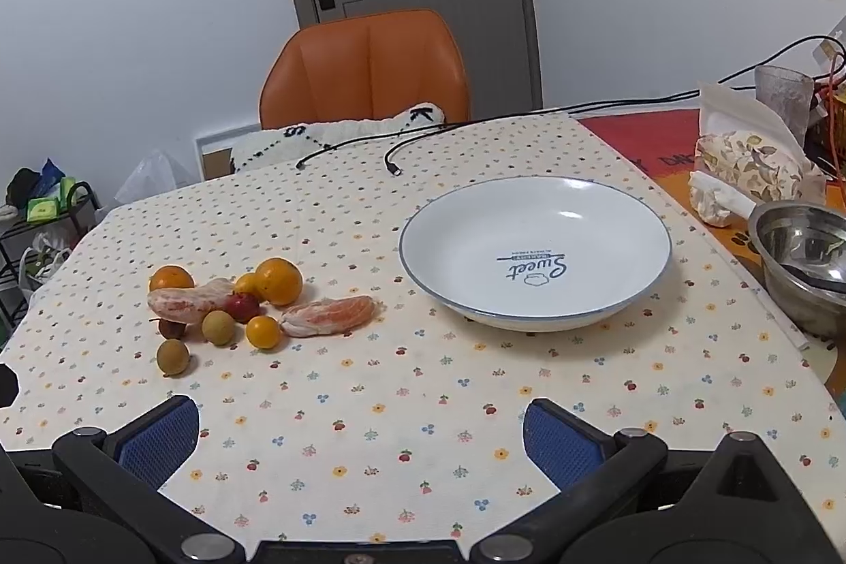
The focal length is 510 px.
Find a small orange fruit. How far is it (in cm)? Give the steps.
Pixel: (277, 279)
Endpoints: (263, 297), (294, 265)
Size in the image = √((294 − 263)² + (297 − 265)²) = 45 px
True size ≈ 3.5 cm
Distance = focal length × true size ÷ size in the image = 510 × 3.5 ÷ 45 = 39.7 cm
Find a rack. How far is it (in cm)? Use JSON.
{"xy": [9, 273], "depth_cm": 192.6}
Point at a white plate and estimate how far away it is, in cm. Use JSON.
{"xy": [539, 255], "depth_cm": 39.1}
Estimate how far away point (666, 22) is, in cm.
93.7
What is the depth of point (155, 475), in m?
0.102
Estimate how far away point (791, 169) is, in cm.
32.9
